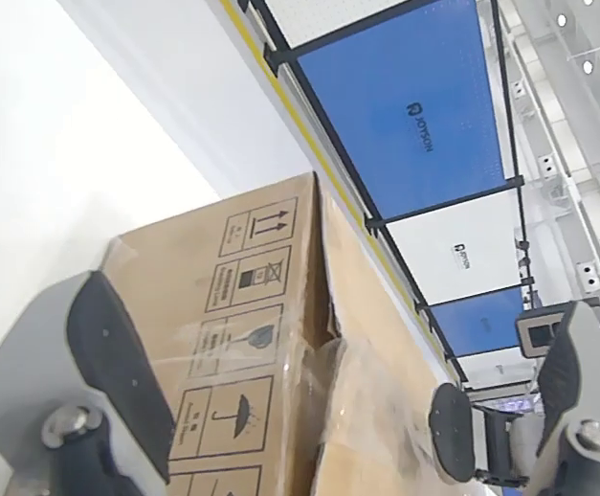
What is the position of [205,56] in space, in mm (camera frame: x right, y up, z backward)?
(-365, 739, -1851)

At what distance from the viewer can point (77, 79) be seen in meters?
0.359

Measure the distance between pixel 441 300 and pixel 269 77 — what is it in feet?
8.410

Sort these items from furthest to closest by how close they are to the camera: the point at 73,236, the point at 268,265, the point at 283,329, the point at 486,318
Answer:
the point at 486,318
the point at 73,236
the point at 268,265
the point at 283,329

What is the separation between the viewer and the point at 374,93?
2538mm

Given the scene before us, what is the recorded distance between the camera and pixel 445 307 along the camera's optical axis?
406.0 centimetres

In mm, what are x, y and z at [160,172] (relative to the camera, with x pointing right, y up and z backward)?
(-122, 66, -418)

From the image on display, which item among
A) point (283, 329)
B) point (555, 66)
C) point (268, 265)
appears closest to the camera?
point (283, 329)

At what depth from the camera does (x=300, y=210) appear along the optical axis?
0.865 ft

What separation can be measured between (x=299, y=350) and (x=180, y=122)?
1.517 m

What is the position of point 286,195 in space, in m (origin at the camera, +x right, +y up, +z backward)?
(-0.007, 0.031, -0.278)

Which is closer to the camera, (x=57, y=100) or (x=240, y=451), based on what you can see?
(x=240, y=451)

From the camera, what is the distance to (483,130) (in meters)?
2.681

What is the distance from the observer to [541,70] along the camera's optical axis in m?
6.857

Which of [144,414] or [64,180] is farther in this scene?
[64,180]

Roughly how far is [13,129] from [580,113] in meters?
8.092

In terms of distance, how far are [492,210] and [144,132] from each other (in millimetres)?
3147

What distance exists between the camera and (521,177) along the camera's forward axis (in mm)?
2954

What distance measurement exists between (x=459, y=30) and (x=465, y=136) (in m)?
0.655

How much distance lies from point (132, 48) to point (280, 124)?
3.288 ft

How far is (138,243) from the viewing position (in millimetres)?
323

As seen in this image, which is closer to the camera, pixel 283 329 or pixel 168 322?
pixel 283 329

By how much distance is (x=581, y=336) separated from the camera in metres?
0.098
